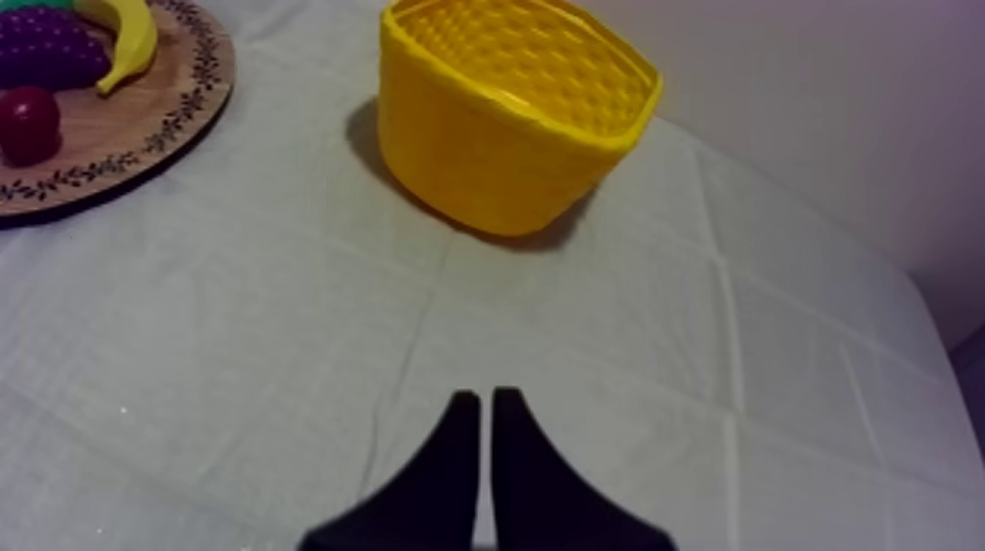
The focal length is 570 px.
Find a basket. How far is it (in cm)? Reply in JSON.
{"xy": [506, 116], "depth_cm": 29.3}
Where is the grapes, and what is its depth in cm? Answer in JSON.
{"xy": [53, 54], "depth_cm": 27.0}
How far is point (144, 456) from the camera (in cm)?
21.1
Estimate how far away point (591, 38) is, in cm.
44.4
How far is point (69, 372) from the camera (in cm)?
21.6
